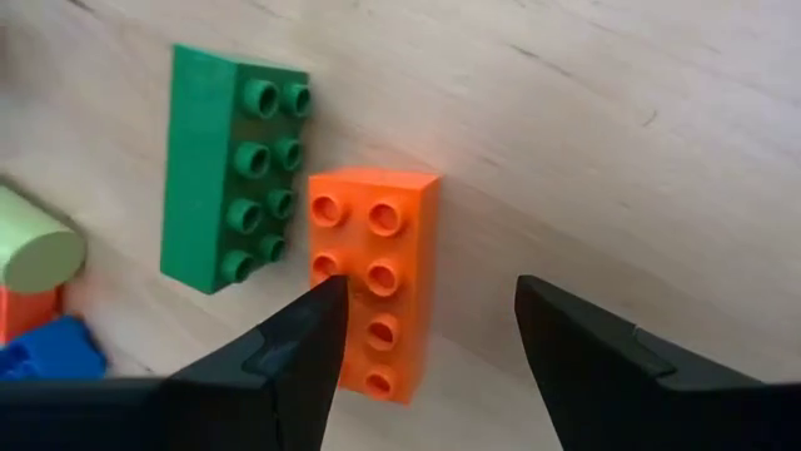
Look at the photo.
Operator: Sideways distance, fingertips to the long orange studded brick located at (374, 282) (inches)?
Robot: Left by 0.7 inches.
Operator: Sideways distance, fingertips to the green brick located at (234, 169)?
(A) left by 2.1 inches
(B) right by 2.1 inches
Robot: (A)
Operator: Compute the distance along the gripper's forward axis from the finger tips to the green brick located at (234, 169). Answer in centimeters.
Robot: 0.7 centimeters.
